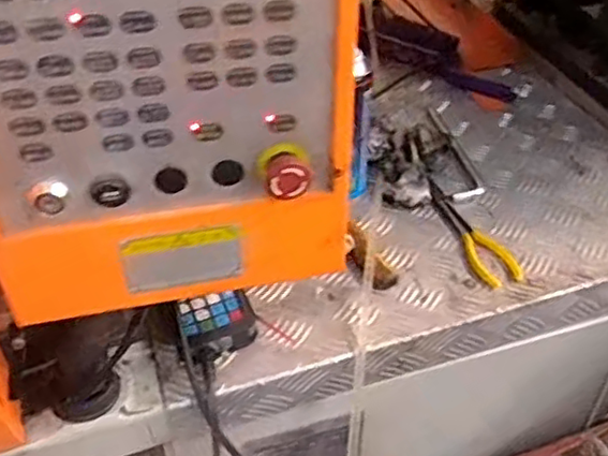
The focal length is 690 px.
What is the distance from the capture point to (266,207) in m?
0.577

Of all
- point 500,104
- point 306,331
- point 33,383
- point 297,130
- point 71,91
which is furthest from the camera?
point 500,104

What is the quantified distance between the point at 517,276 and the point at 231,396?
1.269 feet

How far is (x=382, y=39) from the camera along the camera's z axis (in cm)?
128.4

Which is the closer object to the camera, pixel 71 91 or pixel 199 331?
pixel 71 91

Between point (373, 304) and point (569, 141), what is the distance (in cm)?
48.5

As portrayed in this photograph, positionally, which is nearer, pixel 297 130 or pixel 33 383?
pixel 297 130

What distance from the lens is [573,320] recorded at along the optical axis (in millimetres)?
891

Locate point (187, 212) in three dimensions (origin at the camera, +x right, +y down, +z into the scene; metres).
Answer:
(-0.094, -0.012, 0.564)

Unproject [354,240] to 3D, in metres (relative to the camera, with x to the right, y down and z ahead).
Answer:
(0.064, 0.016, 0.879)

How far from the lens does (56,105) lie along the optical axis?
0.487 meters

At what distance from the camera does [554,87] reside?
1179mm

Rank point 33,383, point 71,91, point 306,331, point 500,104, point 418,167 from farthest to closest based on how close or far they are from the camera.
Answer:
point 500,104
point 418,167
point 306,331
point 33,383
point 71,91

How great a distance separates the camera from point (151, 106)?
503 millimetres

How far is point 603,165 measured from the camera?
103.7cm

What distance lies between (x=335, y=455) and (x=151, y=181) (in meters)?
0.482

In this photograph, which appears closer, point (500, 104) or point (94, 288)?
point (94, 288)

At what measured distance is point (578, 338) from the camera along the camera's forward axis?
42.99 inches

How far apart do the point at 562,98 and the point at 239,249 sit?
2.604ft

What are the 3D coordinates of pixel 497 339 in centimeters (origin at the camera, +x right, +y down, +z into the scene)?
(24.8, 14.3, 87.4)

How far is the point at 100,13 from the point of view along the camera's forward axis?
0.452 metres

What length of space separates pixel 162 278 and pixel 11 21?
24.0 centimetres

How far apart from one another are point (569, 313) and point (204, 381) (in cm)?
47.4
